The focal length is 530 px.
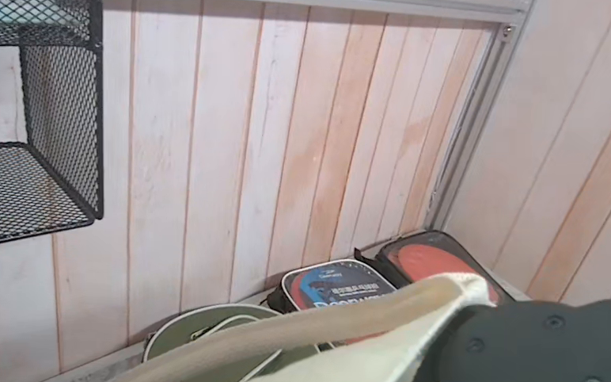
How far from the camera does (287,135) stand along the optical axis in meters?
0.64

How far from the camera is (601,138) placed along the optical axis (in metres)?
0.78

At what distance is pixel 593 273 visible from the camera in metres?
0.81

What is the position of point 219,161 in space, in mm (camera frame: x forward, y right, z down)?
(587, -92, -26)

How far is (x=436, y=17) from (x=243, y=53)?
0.31 m

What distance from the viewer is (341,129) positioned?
0.70m

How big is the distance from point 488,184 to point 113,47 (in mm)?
661

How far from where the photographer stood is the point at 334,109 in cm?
67.7

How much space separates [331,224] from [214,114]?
279mm

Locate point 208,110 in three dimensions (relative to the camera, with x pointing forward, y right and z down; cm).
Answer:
(55.2, -9.6, -7.2)

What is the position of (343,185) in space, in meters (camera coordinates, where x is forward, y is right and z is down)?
(0.754, 0.055, -0.004)

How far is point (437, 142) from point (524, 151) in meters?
0.14

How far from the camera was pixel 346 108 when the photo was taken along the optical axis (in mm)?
691

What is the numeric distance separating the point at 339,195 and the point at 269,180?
0.14 m

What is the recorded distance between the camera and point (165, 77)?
505 millimetres

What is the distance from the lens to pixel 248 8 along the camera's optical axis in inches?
21.07

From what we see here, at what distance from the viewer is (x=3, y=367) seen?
506mm

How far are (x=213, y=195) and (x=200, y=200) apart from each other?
16 millimetres
